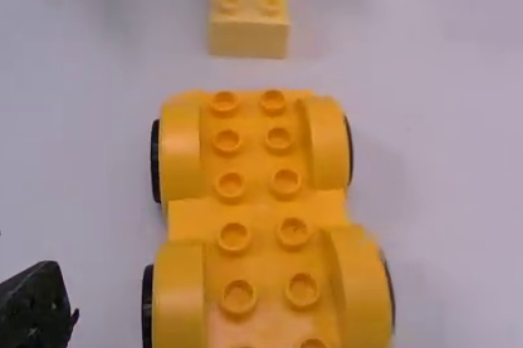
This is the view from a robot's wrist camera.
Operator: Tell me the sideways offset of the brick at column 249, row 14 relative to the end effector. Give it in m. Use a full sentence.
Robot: Centering the tool tip on the brick at column 249, row 14 calls for a sideways translation of 0.024 m to the left.
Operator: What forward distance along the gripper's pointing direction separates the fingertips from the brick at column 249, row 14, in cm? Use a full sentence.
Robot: For the fingertips to be even with the brick at column 249, row 14, the arm must advance 12.6 cm.
